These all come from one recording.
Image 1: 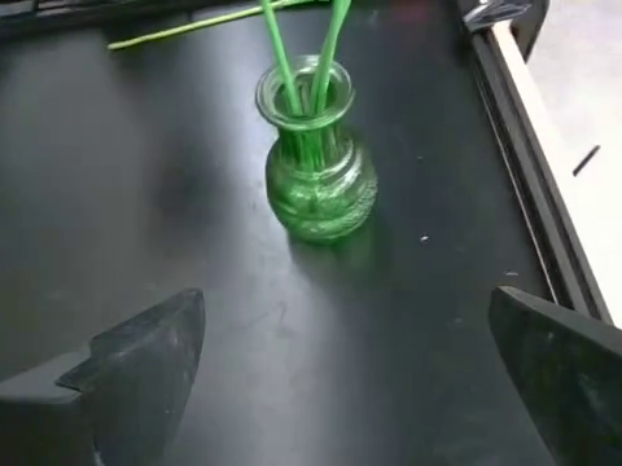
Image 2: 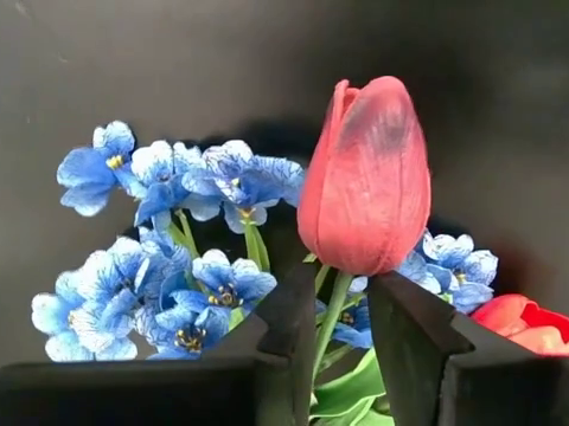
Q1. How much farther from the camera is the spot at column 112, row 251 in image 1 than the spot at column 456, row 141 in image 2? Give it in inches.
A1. 8.9 inches

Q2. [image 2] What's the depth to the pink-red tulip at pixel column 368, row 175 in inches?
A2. about 3.4 inches

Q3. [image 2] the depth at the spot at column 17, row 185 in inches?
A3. about 6.6 inches

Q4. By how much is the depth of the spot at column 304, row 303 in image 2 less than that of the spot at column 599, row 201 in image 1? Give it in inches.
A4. 45.2 inches

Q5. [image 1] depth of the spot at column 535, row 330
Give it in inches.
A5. about 3.4 inches

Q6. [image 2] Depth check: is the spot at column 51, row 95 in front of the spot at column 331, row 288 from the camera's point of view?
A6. no

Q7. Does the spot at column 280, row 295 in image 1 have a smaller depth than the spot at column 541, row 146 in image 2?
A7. no

